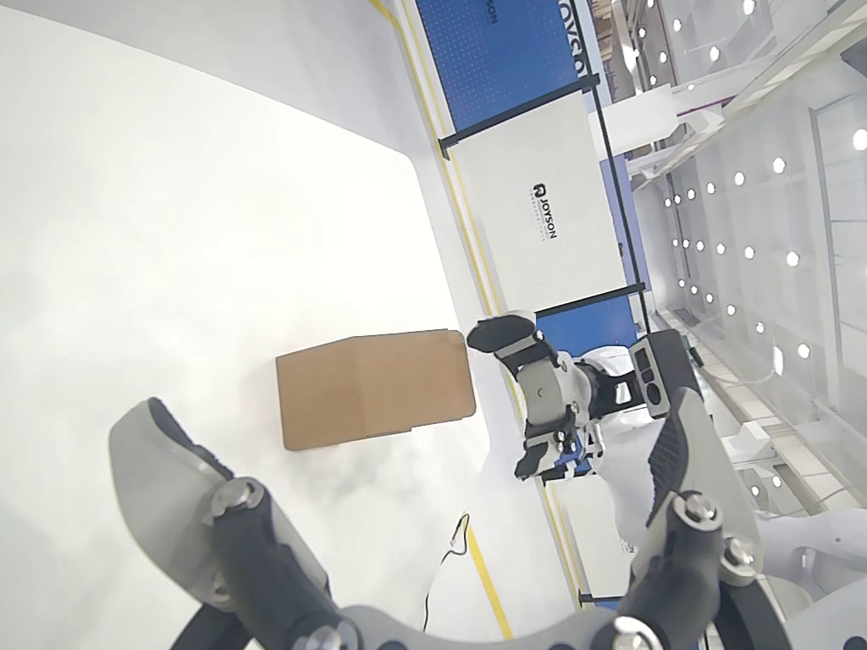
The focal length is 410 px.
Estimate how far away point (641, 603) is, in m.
0.068
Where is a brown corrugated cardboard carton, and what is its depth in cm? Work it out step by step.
Pixel: (364, 387)
Edges: (364, 337), (382, 434)
Size in pixels = sqrt((382 - 364)**2 + (434 - 337)**2) = 99 px
Real size ~ 8.0 cm
Depth = focal length * real size / size in pixels = 410 * 8.0 / 99 = 33.1 cm
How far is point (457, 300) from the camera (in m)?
2.769
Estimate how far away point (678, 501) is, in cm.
8.7
